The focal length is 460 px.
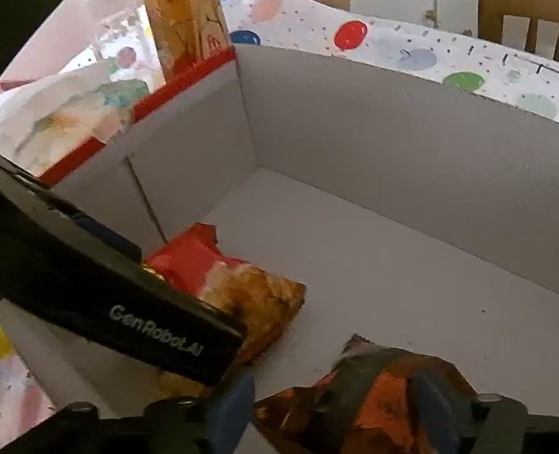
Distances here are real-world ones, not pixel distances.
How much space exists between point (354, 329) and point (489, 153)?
0.384ft

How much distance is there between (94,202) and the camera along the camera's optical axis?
0.832ft

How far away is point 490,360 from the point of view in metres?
0.213

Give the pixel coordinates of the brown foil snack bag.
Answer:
(372,430)

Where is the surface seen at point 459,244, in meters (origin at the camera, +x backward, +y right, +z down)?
(-0.263, 0.107, 0.010)

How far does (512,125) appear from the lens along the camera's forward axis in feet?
0.640

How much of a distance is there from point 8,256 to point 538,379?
230 mm

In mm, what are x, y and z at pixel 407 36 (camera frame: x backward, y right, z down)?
(-479, 137, -218)

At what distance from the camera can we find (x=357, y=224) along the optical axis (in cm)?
29.6

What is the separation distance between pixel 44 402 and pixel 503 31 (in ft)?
2.630

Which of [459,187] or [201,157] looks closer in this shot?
[459,187]

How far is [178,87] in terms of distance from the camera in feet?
0.888

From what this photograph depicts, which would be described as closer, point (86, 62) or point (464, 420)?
point (464, 420)

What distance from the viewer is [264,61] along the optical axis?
0.284 m

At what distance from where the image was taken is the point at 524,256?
23.2 centimetres

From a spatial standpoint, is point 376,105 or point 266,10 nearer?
point 376,105

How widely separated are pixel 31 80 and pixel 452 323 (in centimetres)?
67.9

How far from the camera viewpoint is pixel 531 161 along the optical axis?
197mm
